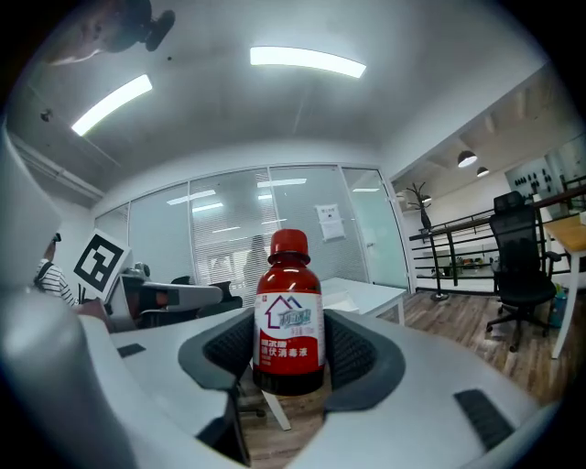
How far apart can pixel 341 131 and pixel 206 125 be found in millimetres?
2339

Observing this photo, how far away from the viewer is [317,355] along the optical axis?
6.8 cm

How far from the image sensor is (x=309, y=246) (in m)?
1.647

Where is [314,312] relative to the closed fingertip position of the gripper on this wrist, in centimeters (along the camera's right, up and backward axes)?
(2.0, 0.8, 2.8)

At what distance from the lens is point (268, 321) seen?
7.2 cm

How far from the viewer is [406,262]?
6.286 feet

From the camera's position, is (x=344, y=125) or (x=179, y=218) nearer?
(x=179, y=218)

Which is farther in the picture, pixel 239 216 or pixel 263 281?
pixel 239 216

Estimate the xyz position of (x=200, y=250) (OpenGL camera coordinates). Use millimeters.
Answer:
(-1049, -128, -1399)

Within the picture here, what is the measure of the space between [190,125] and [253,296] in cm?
274.1

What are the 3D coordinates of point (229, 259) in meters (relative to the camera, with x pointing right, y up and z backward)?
(-0.712, -0.228, -1.449)

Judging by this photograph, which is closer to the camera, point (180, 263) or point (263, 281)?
point (263, 281)

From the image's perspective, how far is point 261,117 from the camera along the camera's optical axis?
180.1 cm

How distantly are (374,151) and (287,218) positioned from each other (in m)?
2.257

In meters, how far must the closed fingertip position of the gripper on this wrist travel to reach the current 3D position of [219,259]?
1.563

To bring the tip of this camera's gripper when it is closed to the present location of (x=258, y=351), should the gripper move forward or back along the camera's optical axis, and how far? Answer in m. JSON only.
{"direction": "back", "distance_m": 0.037}

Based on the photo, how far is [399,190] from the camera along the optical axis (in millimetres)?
2958

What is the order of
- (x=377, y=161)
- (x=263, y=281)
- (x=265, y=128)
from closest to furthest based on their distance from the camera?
(x=263, y=281) → (x=265, y=128) → (x=377, y=161)

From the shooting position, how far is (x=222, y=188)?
5.096 feet

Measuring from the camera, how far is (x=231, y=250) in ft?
4.815

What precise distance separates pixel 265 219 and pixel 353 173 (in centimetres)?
163.1

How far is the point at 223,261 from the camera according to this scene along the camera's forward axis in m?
1.434

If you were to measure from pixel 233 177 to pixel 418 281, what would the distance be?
130.78 inches

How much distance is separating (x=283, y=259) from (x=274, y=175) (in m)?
1.846

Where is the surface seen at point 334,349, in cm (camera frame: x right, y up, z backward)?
(2.6, -7.0, -7.2)

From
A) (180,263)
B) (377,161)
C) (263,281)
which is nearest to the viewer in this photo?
(263,281)

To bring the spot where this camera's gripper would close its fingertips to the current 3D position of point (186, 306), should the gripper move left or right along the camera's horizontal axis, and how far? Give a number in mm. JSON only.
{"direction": "left", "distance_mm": 122}
